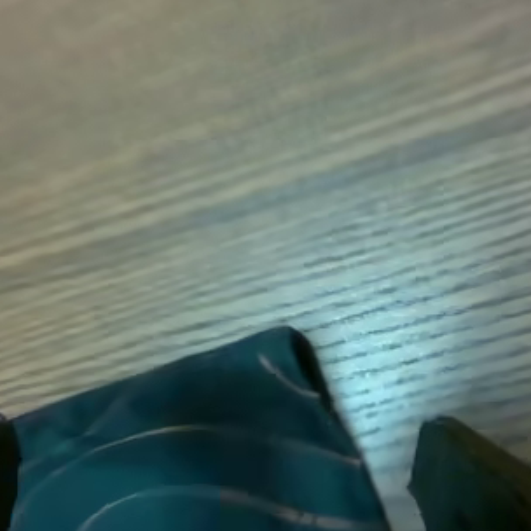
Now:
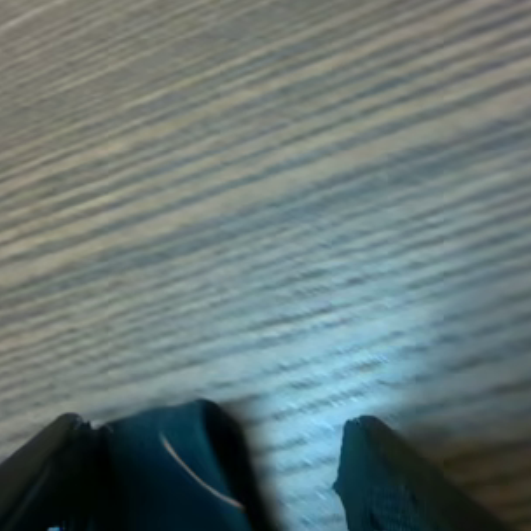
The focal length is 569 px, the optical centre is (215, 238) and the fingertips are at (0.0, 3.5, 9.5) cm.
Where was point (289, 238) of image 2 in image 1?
[333, 200]
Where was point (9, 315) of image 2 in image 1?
[119, 258]
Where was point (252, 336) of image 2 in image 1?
[305, 271]
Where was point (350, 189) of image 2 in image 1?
[375, 167]
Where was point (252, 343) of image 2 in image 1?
[305, 276]
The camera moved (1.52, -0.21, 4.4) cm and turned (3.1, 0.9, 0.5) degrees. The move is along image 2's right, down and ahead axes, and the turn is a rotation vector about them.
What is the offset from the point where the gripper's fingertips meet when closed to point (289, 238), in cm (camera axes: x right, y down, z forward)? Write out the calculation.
Match in image 1: (333, 200)
Lens distortion: small
Corrected for the turn = (333, 200) rotated by (-3.1, -0.9, -0.5) degrees = (323, 230)
Parallax in x = 323 - 289 = 34 px
Pixels from centre = 323 - 215 = 108 px
Depth = (focal length × move right - pixels from centre × move ahead) / parallax = (569 × 1.52 - 108 × 4.4) / 34 = (864.88 - 475.2) / 34 = 389.68 / 34 = 11.5 cm
Right of the camera = (x - centre x) × depth / focal length = (289 - 215) × 11.5 / 569 = 1.5 cm
Down from the camera = (y - centre y) × depth / focal length = (238 - 238) × 11.5 / 569 = 0.0 cm
From the fingertips = (right, down, depth) - fingertips = (1.5, 0.0, 11.5) - (0.0, 3.5, 9.5) = (1.5, -3.5, 2.0) cm
Would the fingertips close on that exact spot? no
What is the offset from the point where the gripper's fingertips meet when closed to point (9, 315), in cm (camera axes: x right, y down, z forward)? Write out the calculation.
Match in image 1: (119, 258)
Lens distortion: small
Corrected for the turn = (119, 258) rotated by (-3.1, -0.9, -0.5) degrees = (110, 290)
Parallax in x = 110 - 9 = 101 px
Pixels from centre = 110 - 215 = -105 px
Depth = (focal length × move right - pixels from centre × move ahead) / parallax = (569 × 1.52 - (-105) × 4.4) / 101 = (864.88 - (-462)) / 101 = 1326.88 / 101 = 13.1 cm
Right of the camera = (x - centre x) × depth / focal length = (9 - 215) × 13.1 / 569 = -4.7 cm
Down from the camera = (y - centre y) × depth / focal length = (315 - 238) × 13.1 / 569 = 1.8 cm
From the fingertips = (right, down, depth) - fingertips = (-4.7, 1.8, 13.1) - (0.0, 3.5, 9.5) = (-4.7, -1.7, 3.6) cm
Would the fingertips close on that exact spot? no
